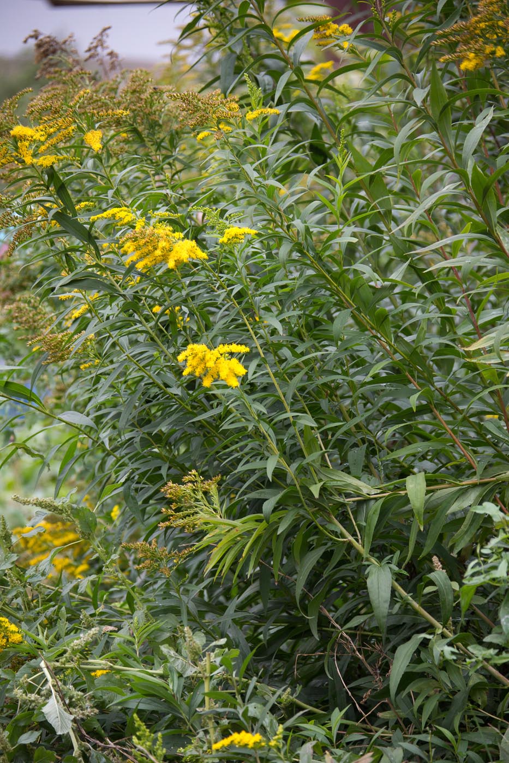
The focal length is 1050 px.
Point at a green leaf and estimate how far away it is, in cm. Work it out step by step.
Position in the image: (379, 592)
Edge pixels: (377, 564), (382, 633)
Size in the image = sqrt((382 - 377)^2 + (633 - 564)^2) = 69 px
Physical size: about 7.8 cm
Distance from the camera = focal length * physical size / size in the image = 1050 * 7.8 / 69 = 118.7 cm
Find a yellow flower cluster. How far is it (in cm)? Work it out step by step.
Position in the image: (158, 247)
Edge pixels: (120, 244), (204, 252)
Size in the image = sqrt((204 - 120)^2 + (252 - 244)^2) = 84 px
Physical size: about 10.5 cm
Distance from the camera = focal length * physical size / size in the image = 1050 * 10.5 / 84 = 131.2 cm
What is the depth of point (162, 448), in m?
1.528
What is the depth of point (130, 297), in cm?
142.2
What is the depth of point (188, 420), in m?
1.490
